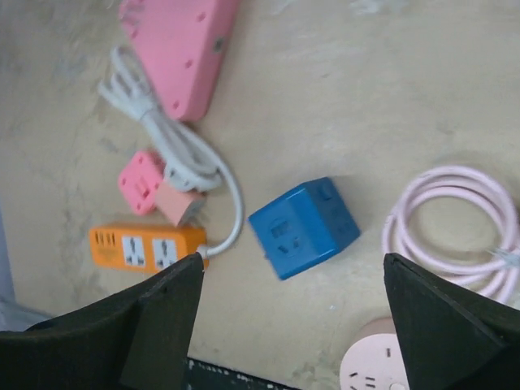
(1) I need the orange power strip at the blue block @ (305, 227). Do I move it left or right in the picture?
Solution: Right.
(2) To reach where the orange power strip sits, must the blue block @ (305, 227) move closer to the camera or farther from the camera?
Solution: Farther.
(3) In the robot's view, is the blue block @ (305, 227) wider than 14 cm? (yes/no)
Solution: No.
